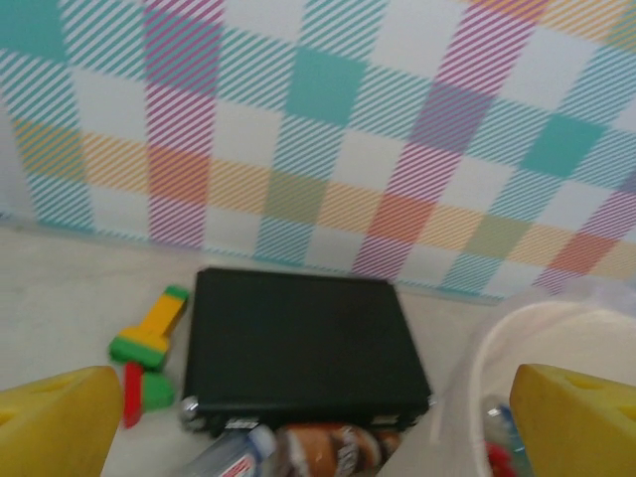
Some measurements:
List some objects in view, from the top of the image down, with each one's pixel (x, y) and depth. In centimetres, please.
1. white plastic bin: [589, 327]; 30.0 cm
2. green and yellow toy: [146, 344]; 46.6 cm
3. black case: [274, 350]; 46.4 cm
4. red object: [133, 372]; 43.7 cm
5. plastic bottle: [499, 427]; 37.8 cm
6. plastic bottle: [317, 449]; 39.7 cm
7. plastic bottle: [235, 454]; 38.5 cm

